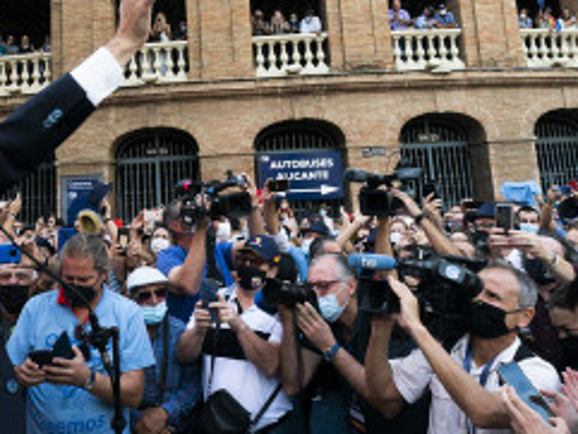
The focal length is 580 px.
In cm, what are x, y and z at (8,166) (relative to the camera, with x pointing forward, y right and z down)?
(140, -74, -13)

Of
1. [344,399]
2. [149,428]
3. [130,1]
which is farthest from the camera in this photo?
[344,399]

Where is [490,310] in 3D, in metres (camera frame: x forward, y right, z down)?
(3.03, 0.93, 0.45)

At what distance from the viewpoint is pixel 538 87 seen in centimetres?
1461

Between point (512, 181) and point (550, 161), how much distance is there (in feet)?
5.60

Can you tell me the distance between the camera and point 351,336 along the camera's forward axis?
3.99 m

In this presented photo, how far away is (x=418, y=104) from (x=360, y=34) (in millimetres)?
2043

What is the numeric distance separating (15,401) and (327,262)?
2438 millimetres

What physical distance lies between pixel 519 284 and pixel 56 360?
7.59 feet

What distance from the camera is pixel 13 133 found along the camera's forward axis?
1.39m

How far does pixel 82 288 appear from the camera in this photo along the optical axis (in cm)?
323

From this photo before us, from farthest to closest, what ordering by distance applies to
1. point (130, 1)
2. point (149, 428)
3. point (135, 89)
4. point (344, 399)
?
point (135, 89) → point (344, 399) → point (149, 428) → point (130, 1)

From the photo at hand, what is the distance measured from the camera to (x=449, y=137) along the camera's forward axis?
48.5 ft

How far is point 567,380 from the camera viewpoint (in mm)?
2579

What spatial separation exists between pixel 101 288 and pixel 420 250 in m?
3.02

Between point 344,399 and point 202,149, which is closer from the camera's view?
point 344,399

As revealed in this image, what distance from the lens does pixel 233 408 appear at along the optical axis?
3330 mm

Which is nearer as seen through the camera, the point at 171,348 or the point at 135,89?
the point at 171,348

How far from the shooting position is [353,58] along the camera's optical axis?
13.6 metres

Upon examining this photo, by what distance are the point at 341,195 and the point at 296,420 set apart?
8.95 meters

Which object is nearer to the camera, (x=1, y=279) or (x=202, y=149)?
(x=1, y=279)

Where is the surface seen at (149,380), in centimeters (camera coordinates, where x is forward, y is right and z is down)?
(371, -93, 107)

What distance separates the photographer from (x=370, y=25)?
1370 cm
